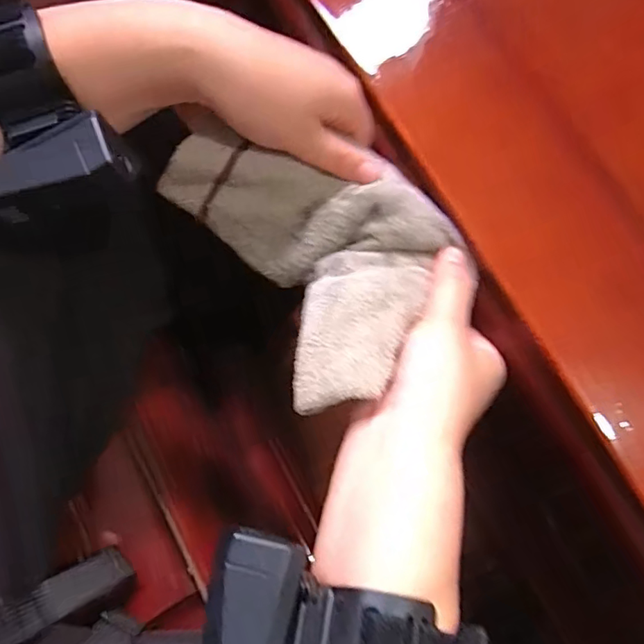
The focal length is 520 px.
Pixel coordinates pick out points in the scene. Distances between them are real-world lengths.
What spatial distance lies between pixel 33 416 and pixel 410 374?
0.722 ft

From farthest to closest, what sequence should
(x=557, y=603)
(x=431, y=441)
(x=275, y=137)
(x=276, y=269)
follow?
(x=557, y=603) > (x=276, y=269) > (x=275, y=137) > (x=431, y=441)

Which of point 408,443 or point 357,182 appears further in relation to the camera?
point 357,182

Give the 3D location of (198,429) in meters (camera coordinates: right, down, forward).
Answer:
(-0.100, 0.087, 0.423)

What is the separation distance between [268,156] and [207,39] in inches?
2.42

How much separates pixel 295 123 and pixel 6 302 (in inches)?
7.03

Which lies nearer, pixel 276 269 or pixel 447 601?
pixel 447 601

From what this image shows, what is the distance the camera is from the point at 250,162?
10.62 inches

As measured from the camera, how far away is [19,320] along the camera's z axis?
0.934 feet

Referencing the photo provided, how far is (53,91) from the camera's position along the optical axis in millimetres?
227

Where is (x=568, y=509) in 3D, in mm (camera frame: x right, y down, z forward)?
(308, 234, 652)

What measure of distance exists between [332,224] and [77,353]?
0.174 m

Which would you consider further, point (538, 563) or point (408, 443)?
point (538, 563)

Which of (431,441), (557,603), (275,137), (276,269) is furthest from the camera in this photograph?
(557,603)

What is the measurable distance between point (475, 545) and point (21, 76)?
27.70 inches

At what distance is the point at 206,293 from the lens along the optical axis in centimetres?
46.7

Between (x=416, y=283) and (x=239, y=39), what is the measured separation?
0.464 feet

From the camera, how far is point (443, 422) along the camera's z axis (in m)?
0.229

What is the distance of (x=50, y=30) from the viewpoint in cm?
22.9

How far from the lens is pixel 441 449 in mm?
224

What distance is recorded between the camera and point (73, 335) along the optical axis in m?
0.313

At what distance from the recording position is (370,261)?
279mm

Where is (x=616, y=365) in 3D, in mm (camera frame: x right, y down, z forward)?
(158, 23, 279)
